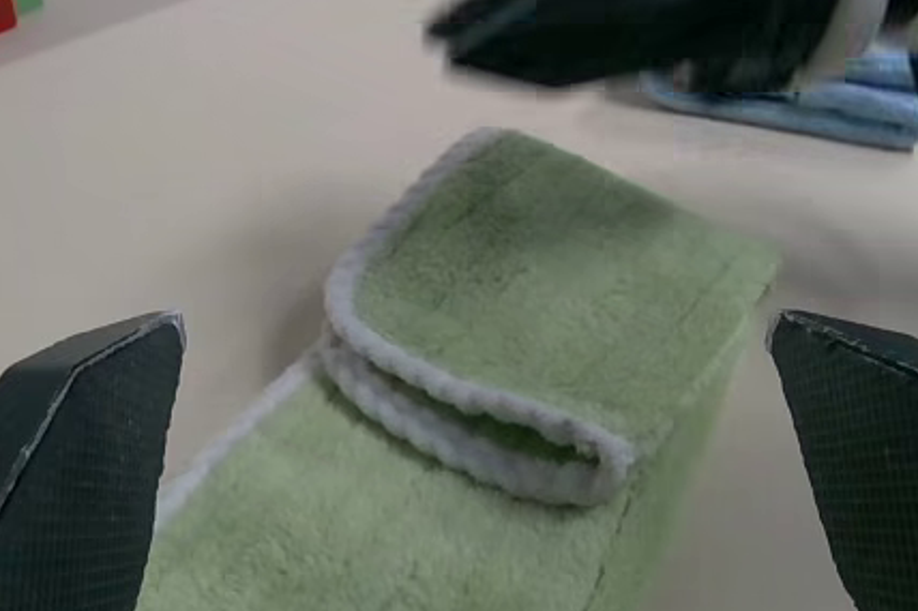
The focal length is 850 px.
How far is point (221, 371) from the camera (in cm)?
26.2
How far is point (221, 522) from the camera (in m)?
0.208
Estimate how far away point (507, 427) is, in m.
0.222
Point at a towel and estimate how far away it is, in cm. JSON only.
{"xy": [372, 605], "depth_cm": 18.9}
